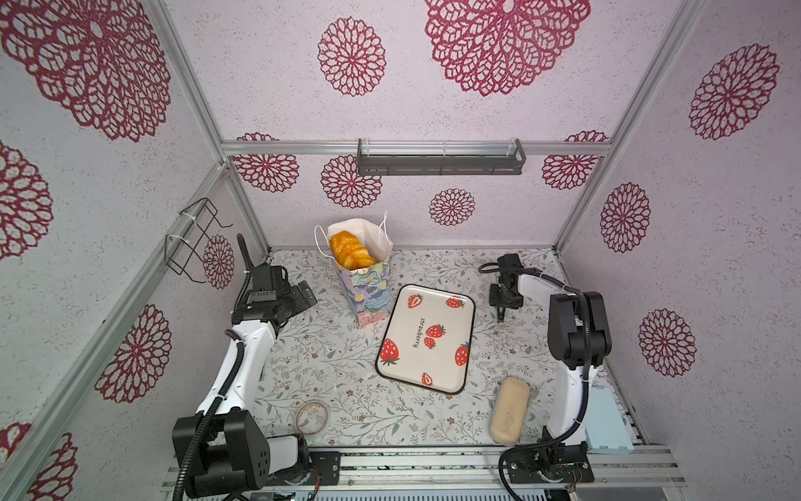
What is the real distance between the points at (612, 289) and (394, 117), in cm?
86.2
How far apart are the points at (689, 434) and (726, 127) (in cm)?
69.0
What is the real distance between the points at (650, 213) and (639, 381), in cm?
47.0
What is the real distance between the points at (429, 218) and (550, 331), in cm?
68.8
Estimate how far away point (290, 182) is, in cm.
105.7
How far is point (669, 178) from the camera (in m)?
0.778
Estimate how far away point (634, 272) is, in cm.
90.4
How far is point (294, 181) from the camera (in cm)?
105.7
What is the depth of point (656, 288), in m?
0.821
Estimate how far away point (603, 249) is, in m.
1.026
